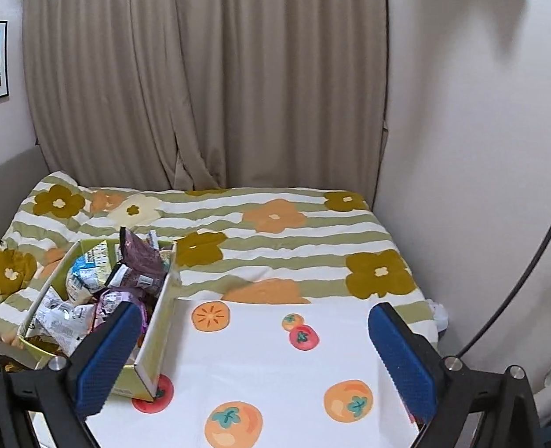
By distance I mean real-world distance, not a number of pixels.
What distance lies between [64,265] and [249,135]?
1156 millimetres

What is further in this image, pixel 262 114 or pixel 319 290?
pixel 262 114

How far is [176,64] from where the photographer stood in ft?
3.665

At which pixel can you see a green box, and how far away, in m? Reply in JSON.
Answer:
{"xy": [152, 341], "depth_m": 0.355}

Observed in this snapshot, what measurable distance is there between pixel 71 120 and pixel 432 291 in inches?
82.07

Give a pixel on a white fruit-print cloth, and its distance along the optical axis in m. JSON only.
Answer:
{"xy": [273, 382], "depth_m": 0.401}

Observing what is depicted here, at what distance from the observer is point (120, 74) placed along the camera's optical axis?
3.709ft

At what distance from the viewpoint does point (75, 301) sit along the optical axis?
37.5 centimetres

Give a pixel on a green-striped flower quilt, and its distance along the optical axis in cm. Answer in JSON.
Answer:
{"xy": [273, 231], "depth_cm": 113.3}

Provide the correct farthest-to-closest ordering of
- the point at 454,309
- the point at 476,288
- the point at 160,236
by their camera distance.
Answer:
the point at 160,236 > the point at 454,309 > the point at 476,288

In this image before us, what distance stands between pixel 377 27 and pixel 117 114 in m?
1.532

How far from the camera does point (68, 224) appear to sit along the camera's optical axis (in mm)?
995

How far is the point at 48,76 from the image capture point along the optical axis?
3.235ft

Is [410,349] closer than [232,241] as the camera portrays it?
Yes

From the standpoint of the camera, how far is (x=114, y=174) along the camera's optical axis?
1463 millimetres

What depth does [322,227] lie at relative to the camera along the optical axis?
116.8cm

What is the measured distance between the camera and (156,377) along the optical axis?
1.198 feet

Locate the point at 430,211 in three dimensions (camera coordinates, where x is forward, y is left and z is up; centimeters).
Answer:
(100.7, -66.0, 5.3)

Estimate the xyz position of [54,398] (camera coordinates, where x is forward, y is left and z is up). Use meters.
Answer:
(0.043, 0.060, -0.049)

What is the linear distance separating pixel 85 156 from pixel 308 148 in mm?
1387
